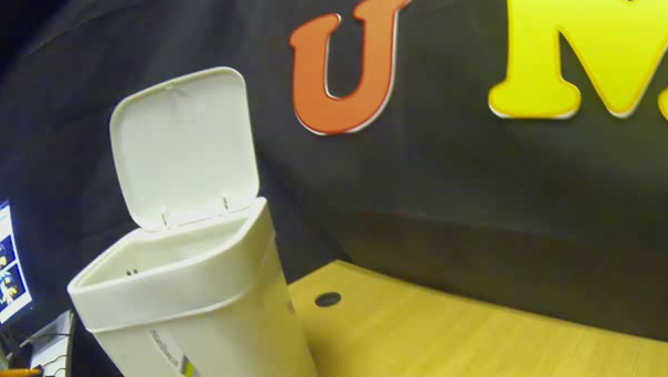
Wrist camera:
The distance from the camera to the spot at column 313, row 209 is 76.8cm.
In this photo, of the bin at column 204, row 346 and the spot at column 268, row 104, the more distant one is the spot at column 268, row 104.
Measured in 3D, the distance from the spot at column 379, row 37 to the bin at column 204, row 346 is 52.6cm.
Measured from the camera, the spot at column 339, row 90 sits behind the spot at column 569, row 247 by 24.7cm.
The scene depth at the spot at column 600, row 94 is 29.6cm.
Measured in 3D, the distance from the spot at column 600, row 94 to the spot at column 313, row 209 is 59.6cm.
The distance from the spot at column 268, row 104 to the spot at column 339, row 90 is 24.4cm.
In camera coordinates, the spot at column 379, row 37 has a depth of 53.4cm.
